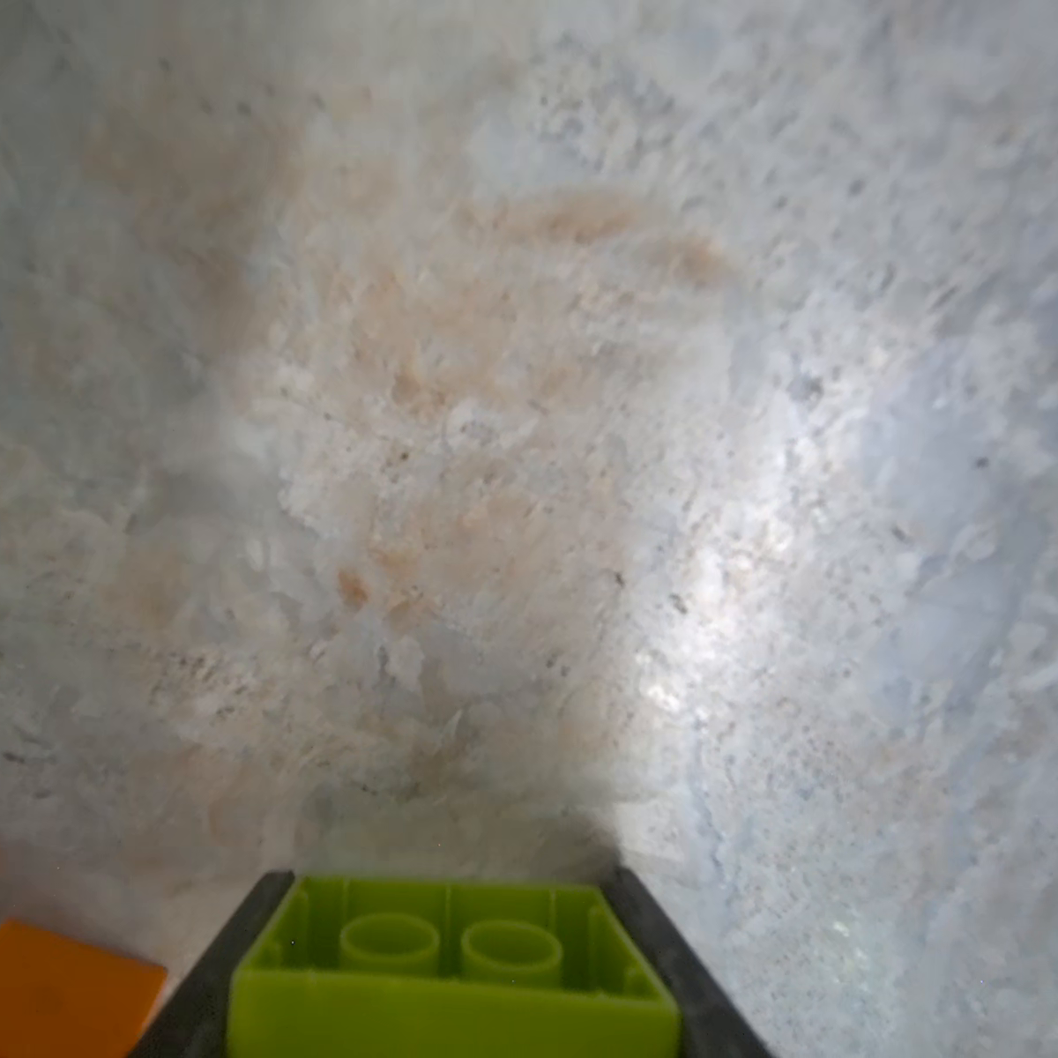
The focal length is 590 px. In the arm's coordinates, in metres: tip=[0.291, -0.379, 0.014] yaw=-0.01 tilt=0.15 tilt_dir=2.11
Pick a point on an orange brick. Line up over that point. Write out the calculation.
Orange brick: at (48, 994)
Where the gripper would land: (451, 888)
Error right in the image ≈ -0.066 m
Error up in the image ≈ -0.017 m
Image right, in the arm's axes = (cos(yaw), sin(yaw)) = (cos(-0.01), sin(-0.01)) = (1.000, -0.010)
Image up, in the arm's axes = (-sin(yaw), cos(yaw)) = (0.010, 1.000)
Move = error right × image right + error up × image up = -0.066 × (1.000, -0.010) + (-0.017) × (0.010, 1.000) = (-0.066, -0.016) m
Target = tip + move = (0.291, -0.379) + (-0.066, -0.016) = (0.225, -0.395) m
Length of the move = √((-0.066)² + (-0.016)²) = 0.068 m
Lined up already (within 0.02 m)? 0.068 ≥ 0.02, so no
